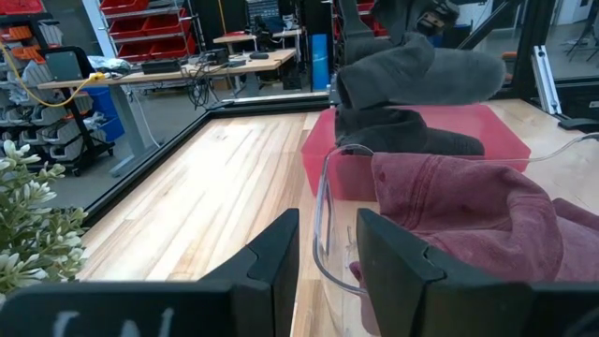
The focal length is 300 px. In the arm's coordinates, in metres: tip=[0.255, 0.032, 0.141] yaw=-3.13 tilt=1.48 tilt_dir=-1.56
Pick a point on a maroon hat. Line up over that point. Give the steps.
Maroon hat: at (468, 206)
Where the gripper would land: below the image
Offset right in the image ≈ 0.111 m
Offset up in the image ≈ 0.105 m
Image right, in the arm's axes = (cos(yaw), sin(yaw)) = (cos(-3.13), sin(-3.13)) = (-1.000, -0.012)
Image up, in the arm's axes = (-sin(yaw), cos(yaw)) = (0.012, -1.000)
Move = offset right × image right + offset up × image up = 0.111 × (-1.000, -0.012) + 0.105 × (0.012, -1.000) = (-0.110, -0.106) m
New position = tip + move = (0.255, 0.032) + (-0.110, -0.106) = (0.145, -0.074) m
Length of the move = √((-0.110)² + (-0.106)²) = 0.153 m
Already lined up (within 0.02 m)? 0.153 ≥ 0.02, so no
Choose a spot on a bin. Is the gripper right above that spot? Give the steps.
Bin: at (506, 140)
Where the gripper would land: below the image
Offset right in the image ≈ 0.243 m
Offset up in the image ≈ 0.270 m
Image right, in the arm's axes = (cos(yaw), sin(yaw)) = (cos(-3.13), sin(-3.13)) = (-1.000, -0.012)
Image up, in the arm's axes = (-sin(yaw), cos(yaw)) = (0.012, -1.000)
Move = offset right × image right + offset up × image up = 0.243 × (-1.000, -0.012) + 0.270 × (0.012, -1.000) = (-0.240, -0.273) m
New position = tip + move = (0.255, 0.032) + (-0.240, -0.273) = (0.015, -0.241) m
Length of the move = √((-0.240)² + (-0.273)²) = 0.363 m
Lined up (within 0.02 m)? 0.363 ≥ 0.02, so no
